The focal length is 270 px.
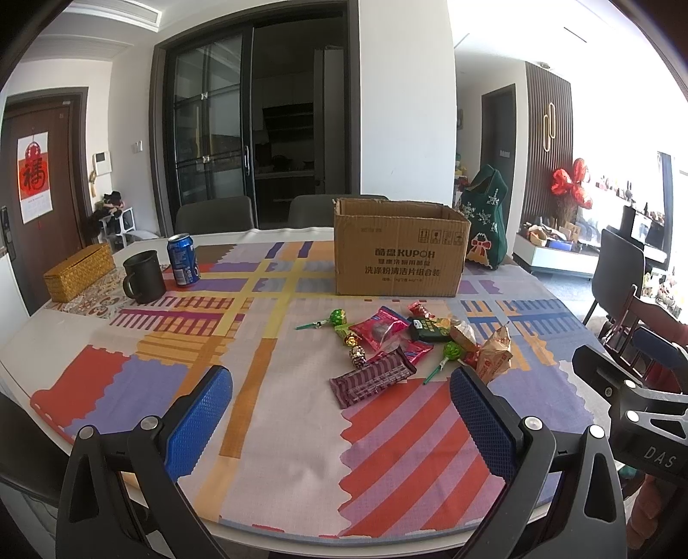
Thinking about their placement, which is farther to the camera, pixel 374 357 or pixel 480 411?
pixel 374 357

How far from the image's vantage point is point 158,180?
1.52 m

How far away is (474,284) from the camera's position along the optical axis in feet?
1.70

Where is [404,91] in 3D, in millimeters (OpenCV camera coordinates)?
(379, -1198, 1206)

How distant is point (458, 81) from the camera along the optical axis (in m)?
2.75

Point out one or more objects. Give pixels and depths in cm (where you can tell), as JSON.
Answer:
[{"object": "pink packet", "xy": [378, 327], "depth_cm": 36.3}, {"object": "woven box", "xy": [77, 272]}, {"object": "black mug", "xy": [144, 277], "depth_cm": 44.0}, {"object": "tan wrapped snack", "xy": [494, 354], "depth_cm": 26.0}, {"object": "striped purple bar", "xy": [373, 382], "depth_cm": 28.2}, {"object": "blue can", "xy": [182, 259], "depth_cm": 49.0}]

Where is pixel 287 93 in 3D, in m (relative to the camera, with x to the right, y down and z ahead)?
(-0.677, -2.544, 2.640)

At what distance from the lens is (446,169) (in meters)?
1.43

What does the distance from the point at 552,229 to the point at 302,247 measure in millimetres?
2560

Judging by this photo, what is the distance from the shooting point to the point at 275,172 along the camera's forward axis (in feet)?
10.85

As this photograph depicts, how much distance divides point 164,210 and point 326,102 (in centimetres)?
145.1

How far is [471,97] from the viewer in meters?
2.78

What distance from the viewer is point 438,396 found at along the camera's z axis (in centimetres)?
27.5

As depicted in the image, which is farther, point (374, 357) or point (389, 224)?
point (389, 224)

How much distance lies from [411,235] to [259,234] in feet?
1.96

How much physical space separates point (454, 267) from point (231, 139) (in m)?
1.76

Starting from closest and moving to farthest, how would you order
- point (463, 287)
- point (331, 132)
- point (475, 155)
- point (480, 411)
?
point (480, 411)
point (463, 287)
point (331, 132)
point (475, 155)

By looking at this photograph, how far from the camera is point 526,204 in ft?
6.95
